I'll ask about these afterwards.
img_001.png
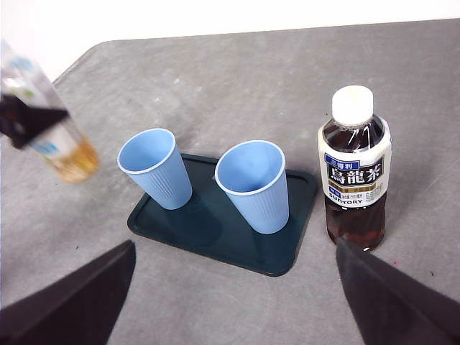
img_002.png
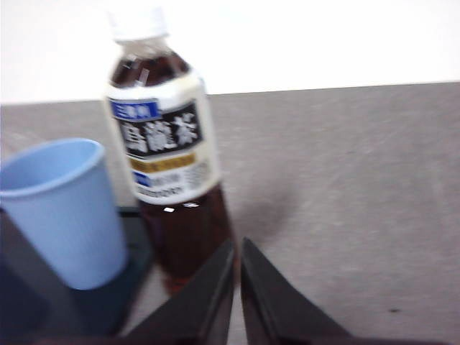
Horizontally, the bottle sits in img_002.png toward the left.
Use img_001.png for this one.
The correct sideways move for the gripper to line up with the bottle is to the right.
